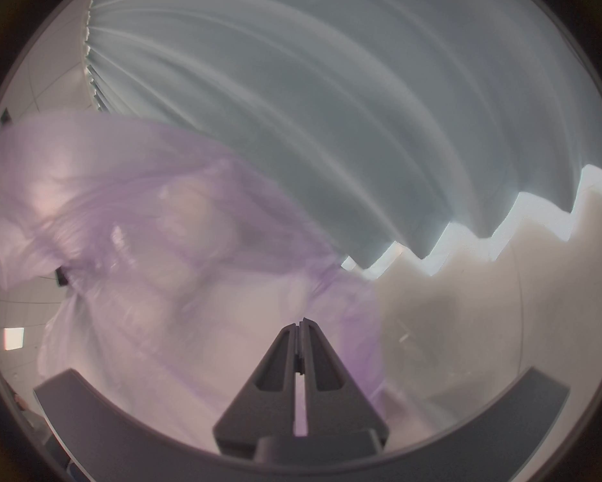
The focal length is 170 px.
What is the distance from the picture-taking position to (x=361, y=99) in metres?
0.23

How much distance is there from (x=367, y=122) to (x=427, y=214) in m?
0.23

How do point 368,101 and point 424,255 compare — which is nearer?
point 368,101

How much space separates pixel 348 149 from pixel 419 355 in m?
0.42

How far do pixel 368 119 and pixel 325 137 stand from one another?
9.2cm

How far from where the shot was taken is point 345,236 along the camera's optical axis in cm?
48.1

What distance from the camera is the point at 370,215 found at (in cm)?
45.7

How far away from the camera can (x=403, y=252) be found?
46.4 centimetres

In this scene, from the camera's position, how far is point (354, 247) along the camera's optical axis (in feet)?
1.62

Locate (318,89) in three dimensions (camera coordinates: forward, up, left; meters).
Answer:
(0.241, 0.278, -0.032)

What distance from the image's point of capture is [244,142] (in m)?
0.40

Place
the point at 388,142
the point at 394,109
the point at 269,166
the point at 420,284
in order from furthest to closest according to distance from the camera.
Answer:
the point at 269,166 > the point at 420,284 > the point at 388,142 > the point at 394,109

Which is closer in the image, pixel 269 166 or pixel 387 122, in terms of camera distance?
pixel 387 122

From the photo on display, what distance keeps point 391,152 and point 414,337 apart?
37.4cm

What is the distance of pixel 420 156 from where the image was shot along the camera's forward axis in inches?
10.55

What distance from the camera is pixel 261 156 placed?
0.41 meters

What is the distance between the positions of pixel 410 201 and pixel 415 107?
0.605 ft

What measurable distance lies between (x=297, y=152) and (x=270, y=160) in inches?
2.99

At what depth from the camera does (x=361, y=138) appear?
0.27 m

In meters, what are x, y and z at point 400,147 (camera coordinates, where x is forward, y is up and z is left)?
(0.266, 0.179, -0.191)

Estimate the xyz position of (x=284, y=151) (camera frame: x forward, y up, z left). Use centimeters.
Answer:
(39.9, 23.1, 4.3)

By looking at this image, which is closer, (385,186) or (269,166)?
(385,186)

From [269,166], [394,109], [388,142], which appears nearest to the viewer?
[394,109]
